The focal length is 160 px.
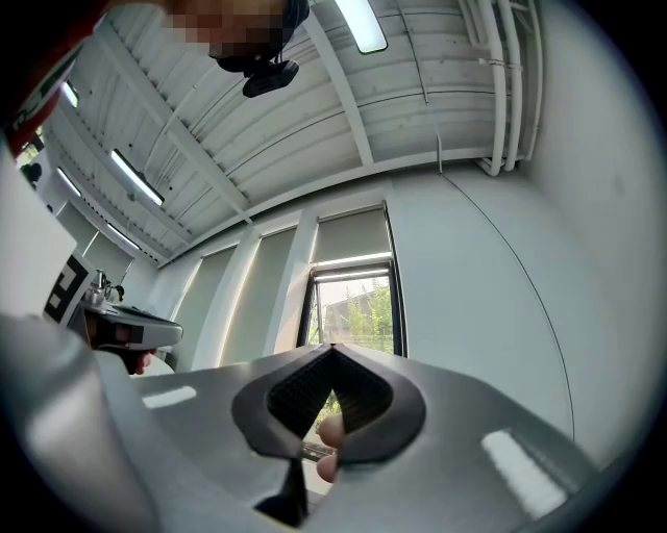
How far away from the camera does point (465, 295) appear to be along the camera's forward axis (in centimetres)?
63.9

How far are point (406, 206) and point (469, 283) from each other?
28.37 inches

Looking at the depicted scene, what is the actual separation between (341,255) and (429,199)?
2.814 feet

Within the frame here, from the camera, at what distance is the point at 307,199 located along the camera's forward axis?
1.750 metres

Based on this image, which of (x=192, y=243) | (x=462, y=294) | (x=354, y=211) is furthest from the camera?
(x=192, y=243)

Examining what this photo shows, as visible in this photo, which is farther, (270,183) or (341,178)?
(270,183)

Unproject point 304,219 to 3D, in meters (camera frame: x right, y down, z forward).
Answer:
(-0.279, -0.479, 1.528)

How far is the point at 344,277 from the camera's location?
1.360m

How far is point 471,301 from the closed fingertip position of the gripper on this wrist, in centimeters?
85.2

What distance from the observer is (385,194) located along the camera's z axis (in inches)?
50.72

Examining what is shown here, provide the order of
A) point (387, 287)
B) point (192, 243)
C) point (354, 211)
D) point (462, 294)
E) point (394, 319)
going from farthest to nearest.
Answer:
point (192, 243) > point (354, 211) > point (387, 287) > point (394, 319) > point (462, 294)

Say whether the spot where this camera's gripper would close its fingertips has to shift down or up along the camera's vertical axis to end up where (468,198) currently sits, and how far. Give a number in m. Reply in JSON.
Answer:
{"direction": "up", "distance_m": 0.575}

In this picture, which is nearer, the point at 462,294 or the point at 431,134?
the point at 462,294

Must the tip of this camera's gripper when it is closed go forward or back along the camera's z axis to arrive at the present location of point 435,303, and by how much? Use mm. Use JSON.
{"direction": "forward", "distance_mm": 579}

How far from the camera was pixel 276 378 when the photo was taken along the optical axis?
6.2 centimetres

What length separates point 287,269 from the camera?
120.7cm

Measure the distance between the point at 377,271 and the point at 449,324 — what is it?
2.309 feet

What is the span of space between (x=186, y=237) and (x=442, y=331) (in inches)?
174.82

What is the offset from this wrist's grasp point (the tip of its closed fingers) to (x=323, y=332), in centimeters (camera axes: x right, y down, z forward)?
(-7.6, 54.7, 127.3)

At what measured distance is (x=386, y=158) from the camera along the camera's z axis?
1.252m

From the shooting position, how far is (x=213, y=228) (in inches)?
87.99

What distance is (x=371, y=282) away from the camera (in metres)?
1.341

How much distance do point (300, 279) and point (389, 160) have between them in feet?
4.314

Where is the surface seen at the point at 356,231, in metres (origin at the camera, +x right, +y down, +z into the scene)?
(0.226, -0.332, 1.448)

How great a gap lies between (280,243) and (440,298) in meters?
1.663

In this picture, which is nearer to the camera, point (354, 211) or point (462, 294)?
point (462, 294)

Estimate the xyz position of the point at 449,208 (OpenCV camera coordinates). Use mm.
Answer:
(838, -419, 945)
